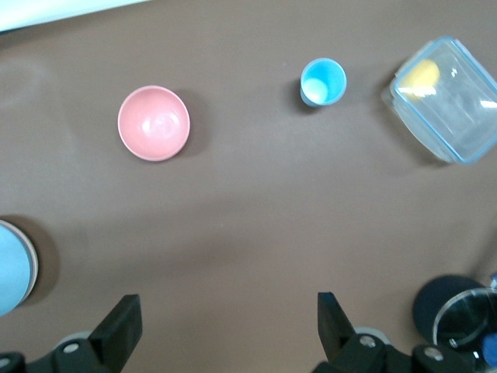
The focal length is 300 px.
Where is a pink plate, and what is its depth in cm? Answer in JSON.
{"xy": [154, 118], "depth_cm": 59.5}
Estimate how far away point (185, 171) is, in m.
0.616
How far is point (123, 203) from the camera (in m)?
0.622
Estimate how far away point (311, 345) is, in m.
0.636
